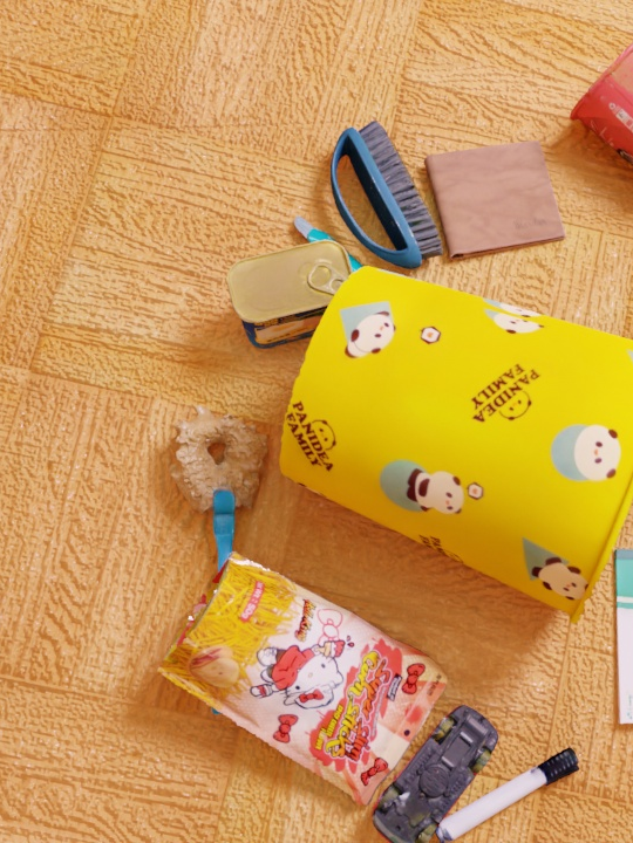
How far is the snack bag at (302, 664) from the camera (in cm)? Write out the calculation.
Edges: (198, 604), (411, 742)
Actual size ≈ 20.1 cm
Size in the image = √((411 − 198)² + (742 − 604)²) = 254 px
Focal length ≈ 1080 px
Distance from the camera = focal length × actual size / size in the image = 1080 × 20.1 / 254 = 85.5 cm
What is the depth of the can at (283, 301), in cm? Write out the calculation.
Edges: (230, 300), (354, 268)
Actual size ≈ 11.0 cm
Size in the image = √((354 − 230)² + (300 − 268)²) = 128 px
Distance from the camera = focal length × actual size / size in the image = 1080 × 11.0 / 128 = 92.8 cm
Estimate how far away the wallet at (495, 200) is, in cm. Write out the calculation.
Edges: (436, 208), (552, 187)
Actual size ≈ 10.9 cm
Size in the image = √((552 − 436)² + (208 − 187)²) = 118 px
Distance from the camera = focal length × actual size / size in the image = 1080 × 10.9 / 118 = 99.8 cm
